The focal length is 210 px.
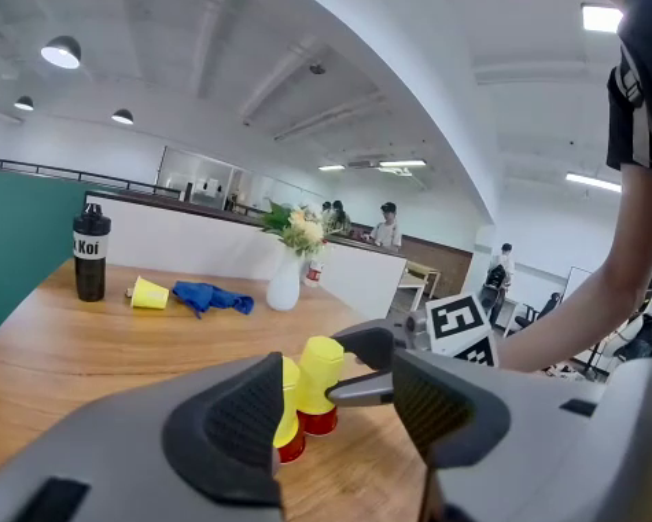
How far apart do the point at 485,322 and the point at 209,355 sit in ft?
1.444

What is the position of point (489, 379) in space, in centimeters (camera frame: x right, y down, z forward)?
(5.0, 3.8, 4.9)

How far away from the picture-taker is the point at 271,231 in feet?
1.898

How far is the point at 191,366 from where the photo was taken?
12.17 inches

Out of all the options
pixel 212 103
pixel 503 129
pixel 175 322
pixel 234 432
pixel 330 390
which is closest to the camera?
pixel 234 432

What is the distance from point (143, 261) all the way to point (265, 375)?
77.2cm

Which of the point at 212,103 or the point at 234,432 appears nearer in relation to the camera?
the point at 234,432

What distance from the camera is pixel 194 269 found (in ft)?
2.243

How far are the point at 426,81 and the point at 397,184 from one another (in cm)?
427.7

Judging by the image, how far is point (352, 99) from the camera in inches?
122.93

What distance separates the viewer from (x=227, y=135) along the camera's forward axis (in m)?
4.472

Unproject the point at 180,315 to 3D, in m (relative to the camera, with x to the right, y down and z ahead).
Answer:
(-0.348, 0.132, 0.433)

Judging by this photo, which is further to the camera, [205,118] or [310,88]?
[205,118]

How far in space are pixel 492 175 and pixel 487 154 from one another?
18.86 inches

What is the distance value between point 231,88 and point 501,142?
525.1cm

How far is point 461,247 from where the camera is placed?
4.151 m

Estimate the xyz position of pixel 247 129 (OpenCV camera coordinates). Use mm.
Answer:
(-2092, -3444, 4707)

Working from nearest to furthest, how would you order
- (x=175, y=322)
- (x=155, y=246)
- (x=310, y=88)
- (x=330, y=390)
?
1. (x=330, y=390)
2. (x=175, y=322)
3. (x=155, y=246)
4. (x=310, y=88)

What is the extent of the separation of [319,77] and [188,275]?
3723 millimetres

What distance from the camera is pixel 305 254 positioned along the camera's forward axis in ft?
1.903

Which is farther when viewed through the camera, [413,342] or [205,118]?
[205,118]

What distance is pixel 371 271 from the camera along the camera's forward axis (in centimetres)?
129.3

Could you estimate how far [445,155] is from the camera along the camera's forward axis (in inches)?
71.49
